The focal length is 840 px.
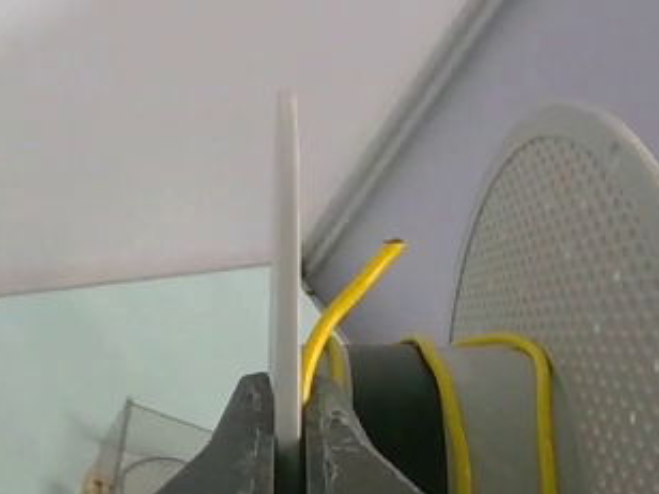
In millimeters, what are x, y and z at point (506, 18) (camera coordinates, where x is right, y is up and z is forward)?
(196, 253, 951)

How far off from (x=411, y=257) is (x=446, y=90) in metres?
0.207

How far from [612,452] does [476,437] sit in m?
0.029

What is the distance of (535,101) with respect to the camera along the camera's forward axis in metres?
0.933

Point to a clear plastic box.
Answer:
[133, 460]

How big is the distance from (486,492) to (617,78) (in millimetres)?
787

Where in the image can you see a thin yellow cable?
(452,418)

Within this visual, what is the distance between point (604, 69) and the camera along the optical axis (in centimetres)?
88.1

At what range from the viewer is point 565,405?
0.552ft

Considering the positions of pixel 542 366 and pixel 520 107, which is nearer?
pixel 542 366

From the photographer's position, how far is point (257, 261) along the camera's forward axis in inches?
42.27

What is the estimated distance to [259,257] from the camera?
3.523 feet

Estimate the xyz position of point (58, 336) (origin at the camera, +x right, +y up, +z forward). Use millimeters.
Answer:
(-264, -88, 802)

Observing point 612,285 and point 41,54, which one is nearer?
point 612,285

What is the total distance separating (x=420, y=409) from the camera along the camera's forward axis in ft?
0.570

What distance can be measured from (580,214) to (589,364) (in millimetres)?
31

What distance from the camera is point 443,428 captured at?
0.562 ft

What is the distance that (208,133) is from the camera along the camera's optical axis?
33.00 inches

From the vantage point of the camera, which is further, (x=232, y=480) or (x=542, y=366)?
(x=542, y=366)
